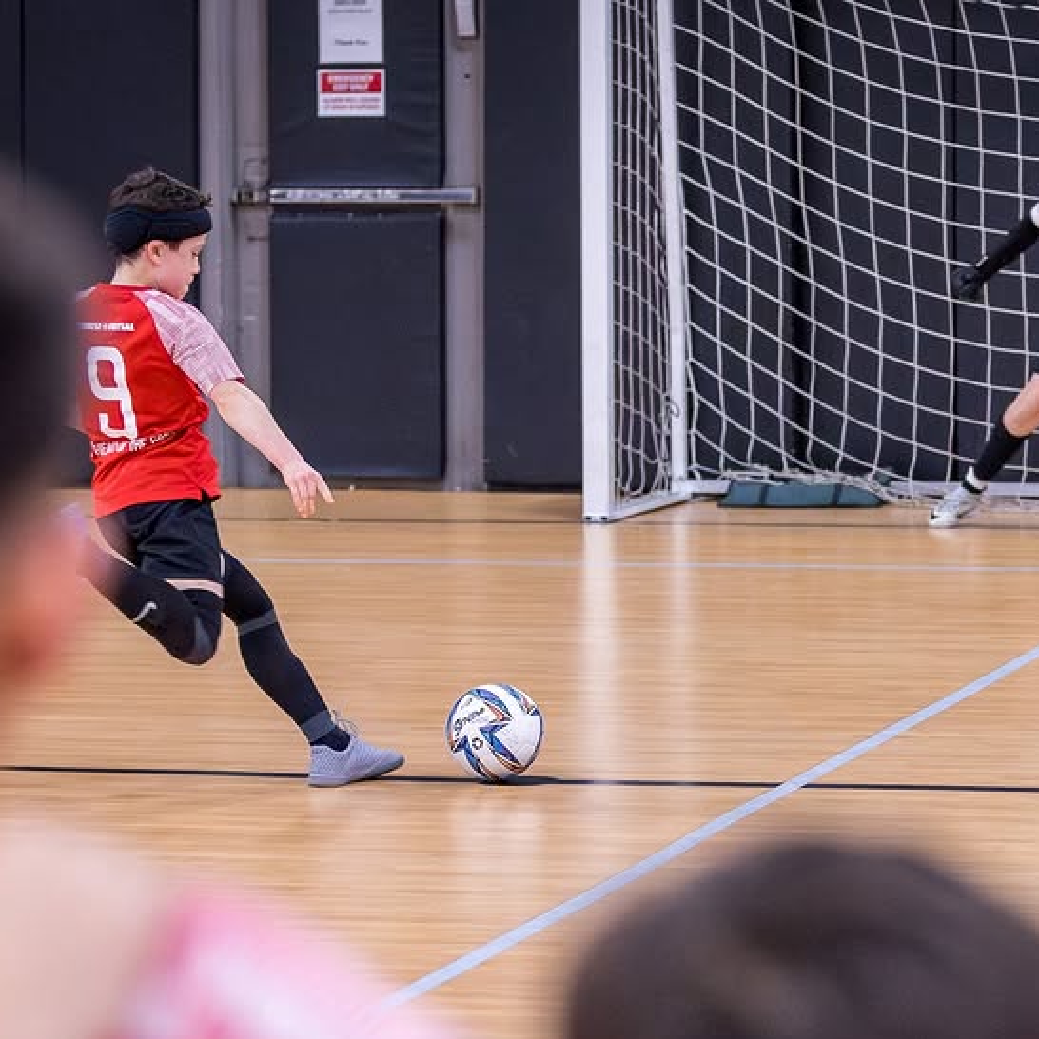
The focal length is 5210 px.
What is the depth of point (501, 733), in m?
9.036
